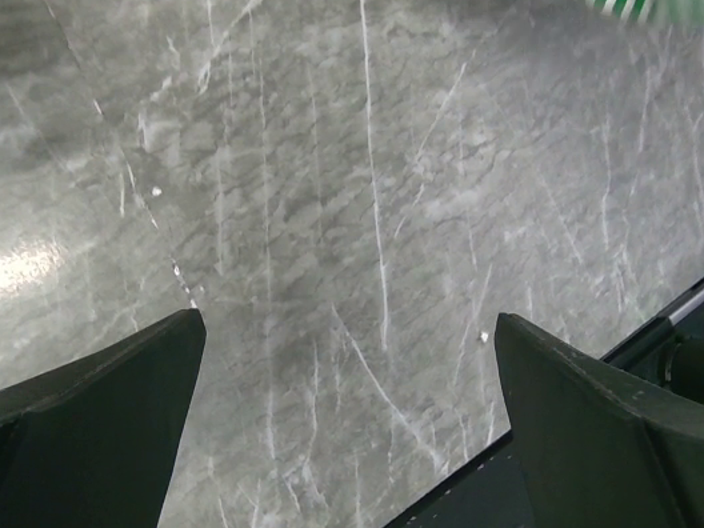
the spot at pixel (179, 124) depth = 31.2 centimetres
the spot at pixel (179, 124) ↔ the spot at pixel (58, 511) distance = 26.6 centimetres
depth of the spot at pixel (58, 511) = 8.2 centimetres
3D dist the spot at pixel (568, 152) to the spot at pixel (546, 140) = 2.6 centimetres
